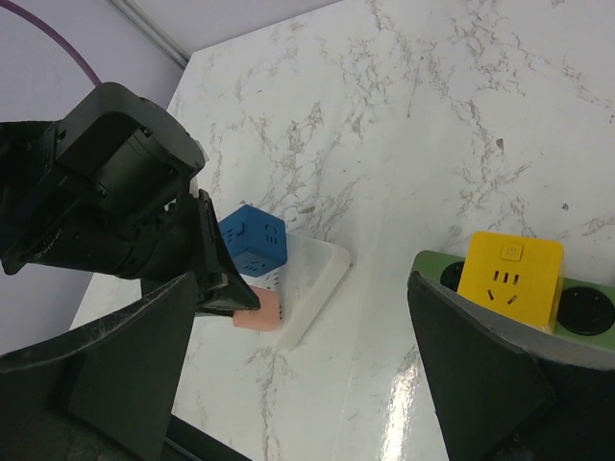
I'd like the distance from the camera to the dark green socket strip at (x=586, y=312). 28 cm
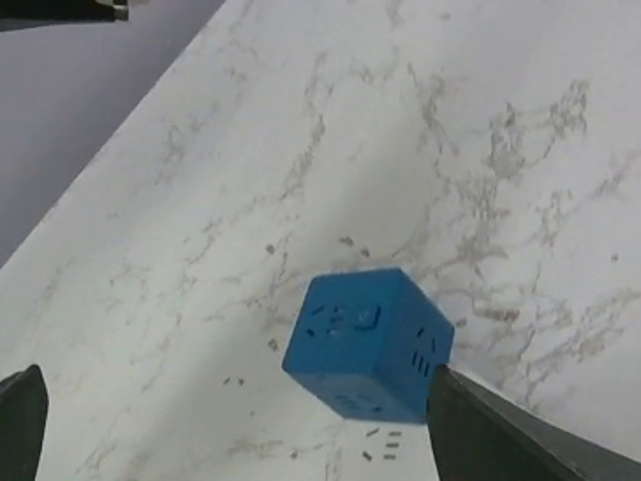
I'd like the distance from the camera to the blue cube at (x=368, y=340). 33 cm
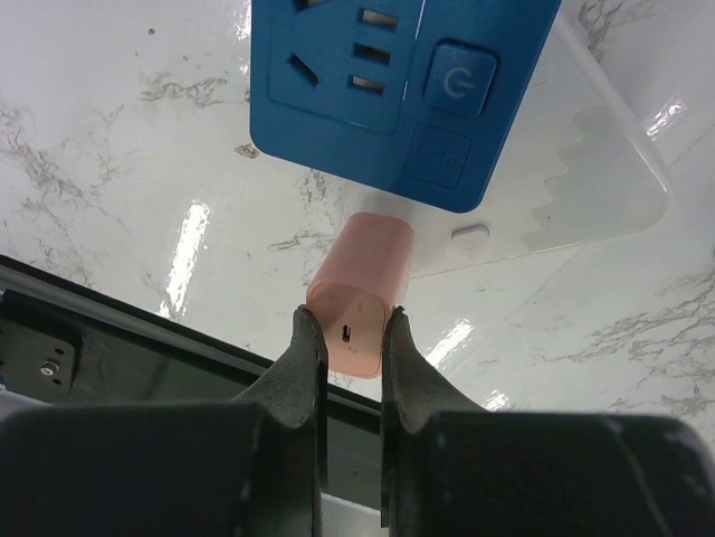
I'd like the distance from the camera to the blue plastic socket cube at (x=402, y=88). 9 cm
